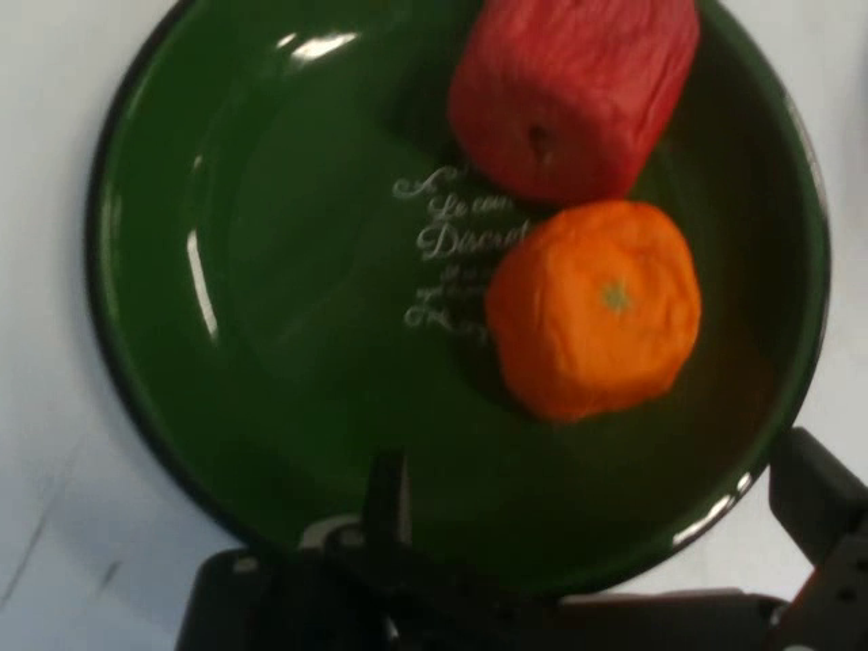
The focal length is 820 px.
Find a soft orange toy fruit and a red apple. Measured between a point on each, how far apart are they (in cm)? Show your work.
Soft orange toy fruit: at (594, 304), depth: about 22.5 cm
Red apple: at (567, 87), depth: about 22.5 cm
Offset across the image: about 6.0 cm
Depth offset = 22.5 - 22.5 = 0.0 cm
Straight-line distance = sqrt(offset across the image^2 + depth offset^2) = sqrt(6.0^2 + 0.0^2) = 6.0 cm
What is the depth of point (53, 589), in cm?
23.8
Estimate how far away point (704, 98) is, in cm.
27.9
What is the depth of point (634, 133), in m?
0.231
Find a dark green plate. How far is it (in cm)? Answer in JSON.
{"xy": [296, 240], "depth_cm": 27.0}
